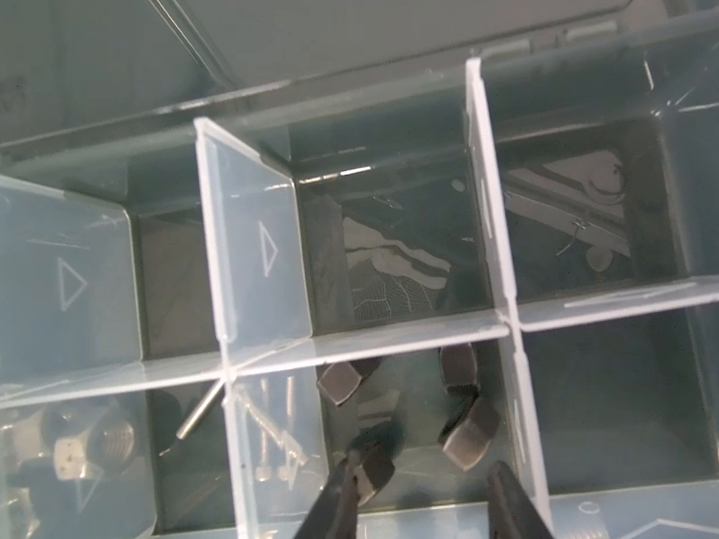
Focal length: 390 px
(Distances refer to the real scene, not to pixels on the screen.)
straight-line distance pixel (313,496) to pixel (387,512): 31 millimeters.
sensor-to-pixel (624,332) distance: 127 millimeters.
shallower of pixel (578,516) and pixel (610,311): Pixel (610,311).
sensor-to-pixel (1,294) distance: 131 millimeters.
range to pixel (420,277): 149 millimeters.
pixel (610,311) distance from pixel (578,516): 77 millimeters.
